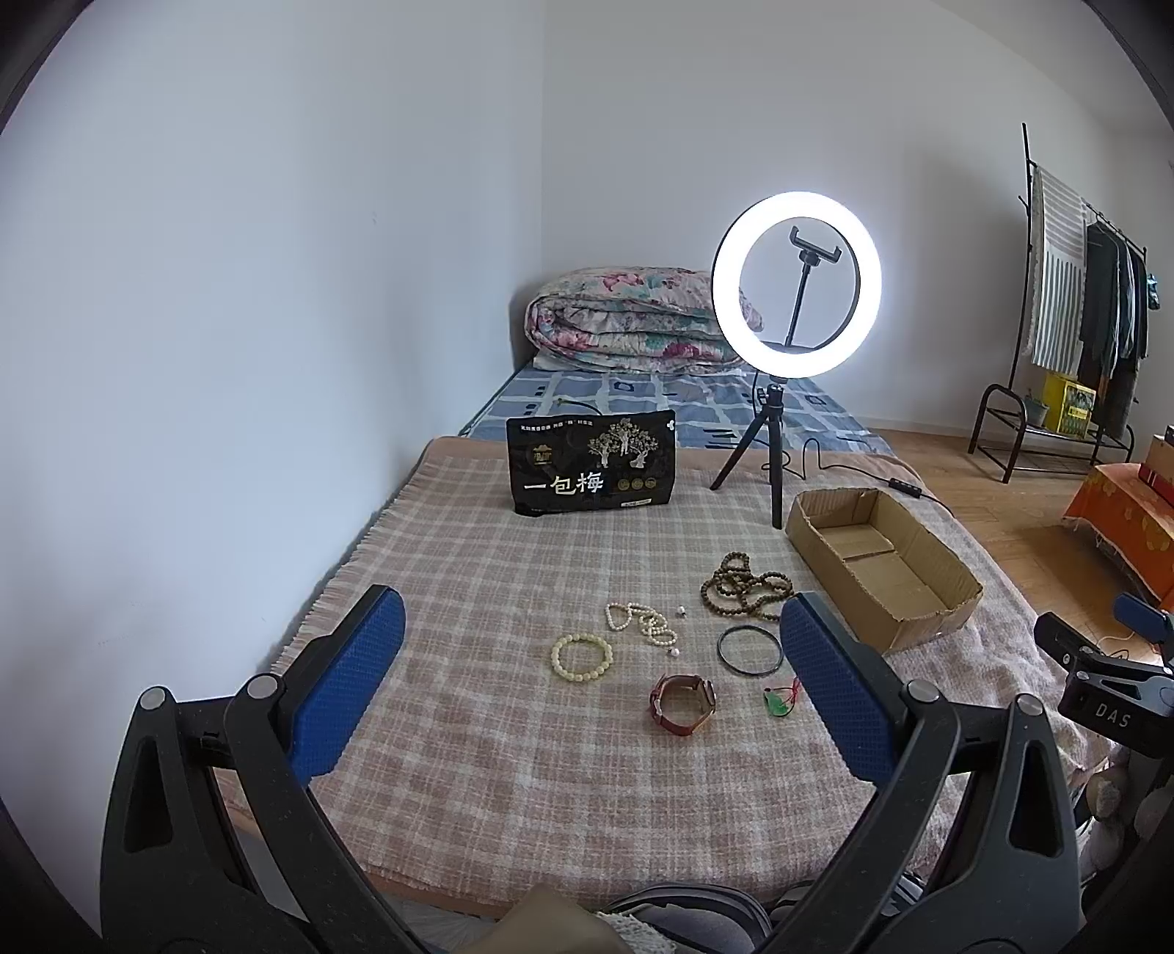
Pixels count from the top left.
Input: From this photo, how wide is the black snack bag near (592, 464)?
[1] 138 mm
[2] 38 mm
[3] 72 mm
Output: [1]
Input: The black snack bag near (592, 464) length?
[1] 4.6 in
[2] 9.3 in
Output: [2]
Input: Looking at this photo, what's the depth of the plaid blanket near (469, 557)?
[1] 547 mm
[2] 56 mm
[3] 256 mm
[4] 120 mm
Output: [1]
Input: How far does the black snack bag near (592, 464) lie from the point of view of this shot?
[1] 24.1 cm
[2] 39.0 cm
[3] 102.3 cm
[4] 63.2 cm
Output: [4]
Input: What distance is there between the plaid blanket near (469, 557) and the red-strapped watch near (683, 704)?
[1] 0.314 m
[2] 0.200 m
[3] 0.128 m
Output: [1]
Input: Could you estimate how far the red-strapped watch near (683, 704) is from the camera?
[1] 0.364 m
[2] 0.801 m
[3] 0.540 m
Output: [1]
